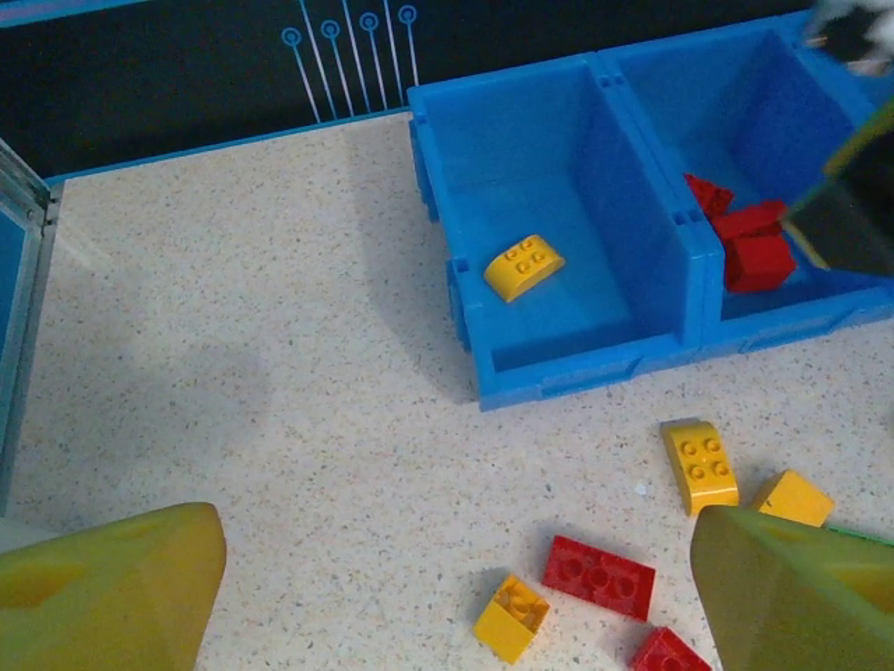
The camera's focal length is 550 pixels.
<question>Left or right: in which direction does the yellow brick at (x=703, y=471) need to move to be horizontally centred, with the camera kept still?</question>
<answer>Left</answer>
<question>the move from the blue tray at (x=573, y=150) to the yellow block at (x=523, y=266) in camera left/right, up/down, forward/back?</question>
<answer>50 mm left, 108 mm down and 39 mm back</answer>
<question>Does the yellow block at (x=523, y=266) have a width below 49 mm?</question>
<answer>Yes</answer>
